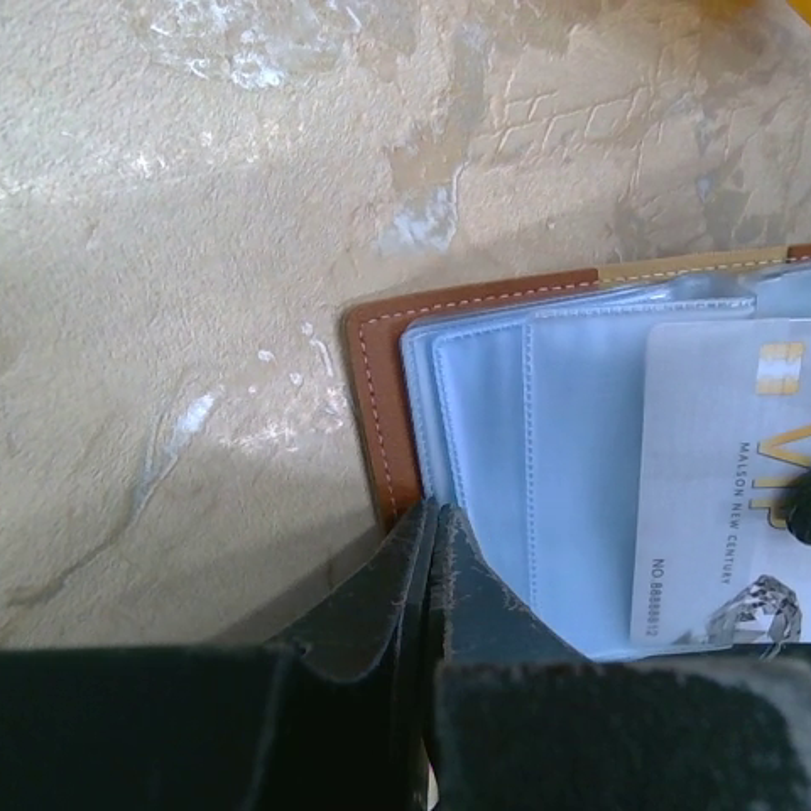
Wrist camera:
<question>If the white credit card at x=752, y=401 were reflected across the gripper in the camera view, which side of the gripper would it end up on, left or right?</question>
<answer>left</answer>
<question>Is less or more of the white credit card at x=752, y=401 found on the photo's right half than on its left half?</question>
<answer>more</answer>
